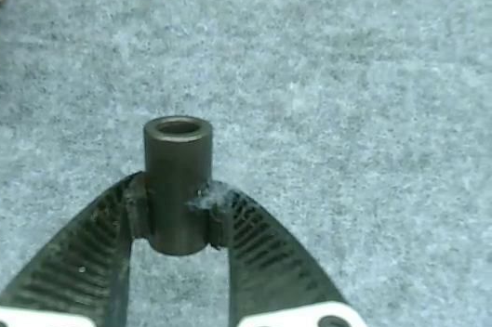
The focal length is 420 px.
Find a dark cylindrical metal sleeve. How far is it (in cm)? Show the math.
Position in the image: (179, 141)
Endpoints: (178, 116), (178, 255)
Size in the image = 255 - 116 = 139 px
True size: about 3.8 cm
Distance from the camera = focal length * true size / size in the image = 420 * 3.8 / 139 = 11.5 cm
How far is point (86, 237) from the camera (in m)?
0.096
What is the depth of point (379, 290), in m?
0.157
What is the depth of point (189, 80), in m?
0.162
